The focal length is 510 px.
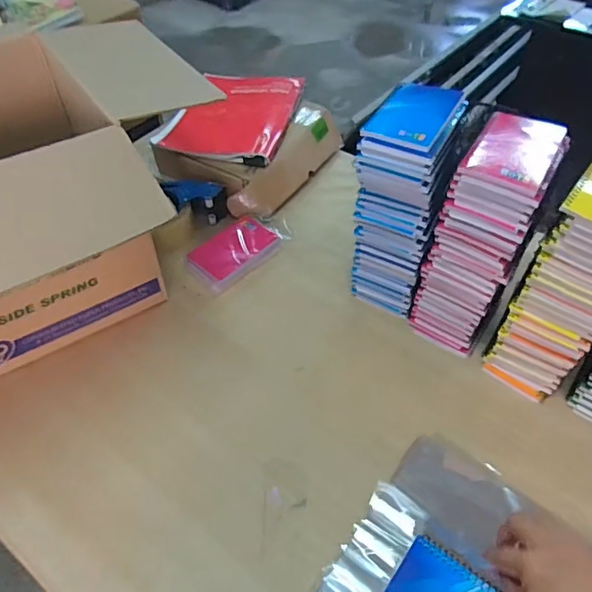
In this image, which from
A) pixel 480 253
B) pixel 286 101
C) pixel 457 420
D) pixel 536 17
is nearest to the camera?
pixel 480 253

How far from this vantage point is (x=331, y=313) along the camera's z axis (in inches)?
30.18

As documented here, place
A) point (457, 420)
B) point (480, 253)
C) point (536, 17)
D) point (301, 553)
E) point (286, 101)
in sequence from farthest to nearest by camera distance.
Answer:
1. point (536, 17)
2. point (286, 101)
3. point (457, 420)
4. point (480, 253)
5. point (301, 553)

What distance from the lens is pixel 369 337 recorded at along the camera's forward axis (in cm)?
74.3

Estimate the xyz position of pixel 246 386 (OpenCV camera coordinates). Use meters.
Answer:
(-0.067, 0.122, 0.685)

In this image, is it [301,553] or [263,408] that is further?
[263,408]

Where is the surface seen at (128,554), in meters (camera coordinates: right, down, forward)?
(-0.176, 0.272, 0.536)

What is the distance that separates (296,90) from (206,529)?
84.3 cm

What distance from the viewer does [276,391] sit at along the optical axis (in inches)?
26.54

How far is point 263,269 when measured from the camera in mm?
807

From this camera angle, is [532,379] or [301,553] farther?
[532,379]

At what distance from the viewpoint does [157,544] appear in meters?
0.55

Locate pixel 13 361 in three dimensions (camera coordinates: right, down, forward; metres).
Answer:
(-0.384, 0.089, 0.693)

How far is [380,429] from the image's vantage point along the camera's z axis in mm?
648

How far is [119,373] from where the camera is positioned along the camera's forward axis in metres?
0.71

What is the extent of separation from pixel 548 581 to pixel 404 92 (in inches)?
20.95

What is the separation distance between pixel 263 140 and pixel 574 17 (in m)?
1.77

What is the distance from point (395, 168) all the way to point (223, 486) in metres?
0.42

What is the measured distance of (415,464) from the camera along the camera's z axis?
61.8 centimetres

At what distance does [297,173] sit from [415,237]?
371 mm

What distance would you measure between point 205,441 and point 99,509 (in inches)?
5.36

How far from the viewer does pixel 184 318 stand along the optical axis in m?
0.76
